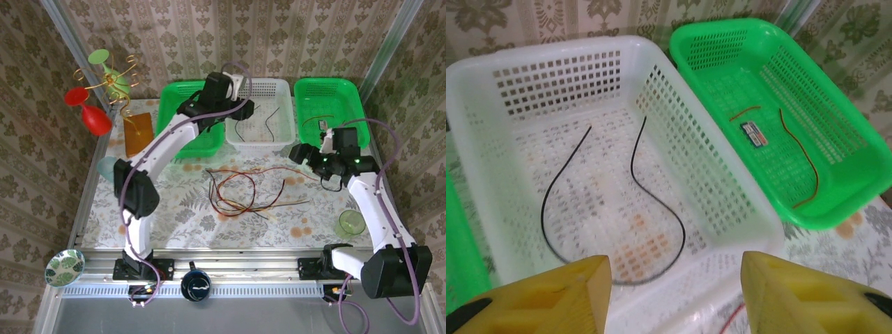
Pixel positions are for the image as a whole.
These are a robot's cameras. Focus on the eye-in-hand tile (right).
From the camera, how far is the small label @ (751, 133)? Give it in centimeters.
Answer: 49.7
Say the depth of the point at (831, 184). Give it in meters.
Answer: 0.487
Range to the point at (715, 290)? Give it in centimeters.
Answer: 25.2
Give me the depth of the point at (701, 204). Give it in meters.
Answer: 0.384
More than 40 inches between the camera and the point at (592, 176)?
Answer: No.
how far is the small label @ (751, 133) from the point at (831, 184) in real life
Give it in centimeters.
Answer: 17.0
